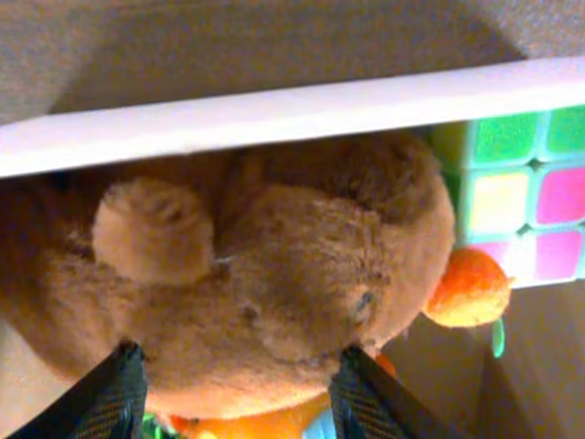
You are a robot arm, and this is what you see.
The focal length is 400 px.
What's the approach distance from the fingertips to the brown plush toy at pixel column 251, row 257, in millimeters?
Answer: 6 millimeters
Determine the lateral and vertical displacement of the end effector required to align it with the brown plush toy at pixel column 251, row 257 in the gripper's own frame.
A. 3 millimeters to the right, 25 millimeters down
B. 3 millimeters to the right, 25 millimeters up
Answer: B
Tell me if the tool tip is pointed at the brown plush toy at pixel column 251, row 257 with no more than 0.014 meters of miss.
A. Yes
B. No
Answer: B
